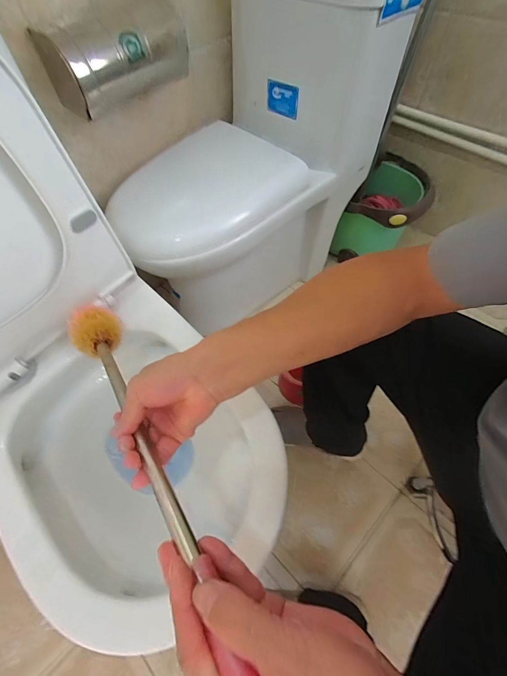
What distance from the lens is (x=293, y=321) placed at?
32.3 cm

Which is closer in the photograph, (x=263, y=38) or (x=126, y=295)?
(x=126, y=295)

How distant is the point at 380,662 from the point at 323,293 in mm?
273

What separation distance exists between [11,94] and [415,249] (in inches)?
18.19

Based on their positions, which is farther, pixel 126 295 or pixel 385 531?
pixel 385 531

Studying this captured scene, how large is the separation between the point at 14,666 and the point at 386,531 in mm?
796

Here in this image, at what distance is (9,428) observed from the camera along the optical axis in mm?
451

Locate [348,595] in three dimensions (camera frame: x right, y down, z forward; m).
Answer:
(0.190, 0.522, 0.660)

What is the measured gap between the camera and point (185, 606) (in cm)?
19.3

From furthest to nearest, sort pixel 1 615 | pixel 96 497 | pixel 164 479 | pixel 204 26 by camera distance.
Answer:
1. pixel 204 26
2. pixel 1 615
3. pixel 96 497
4. pixel 164 479

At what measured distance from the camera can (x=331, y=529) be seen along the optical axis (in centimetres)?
72.8

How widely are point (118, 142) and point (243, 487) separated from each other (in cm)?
75.4

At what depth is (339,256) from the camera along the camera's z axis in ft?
3.76

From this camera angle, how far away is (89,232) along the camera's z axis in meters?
0.46

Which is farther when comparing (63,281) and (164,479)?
(63,281)

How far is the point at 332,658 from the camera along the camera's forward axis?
0.569ft

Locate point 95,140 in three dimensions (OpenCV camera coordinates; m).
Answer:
(-0.347, -0.434, 0.679)

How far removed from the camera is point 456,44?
85.1 cm

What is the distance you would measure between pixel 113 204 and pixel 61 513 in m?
0.62

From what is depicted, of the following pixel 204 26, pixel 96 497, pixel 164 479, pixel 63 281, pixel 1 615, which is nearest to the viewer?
pixel 164 479

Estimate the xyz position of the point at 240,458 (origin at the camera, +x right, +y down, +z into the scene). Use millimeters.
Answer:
(-21, 183, 487)

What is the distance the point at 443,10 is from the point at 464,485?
1119mm

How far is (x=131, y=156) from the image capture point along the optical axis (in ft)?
2.46
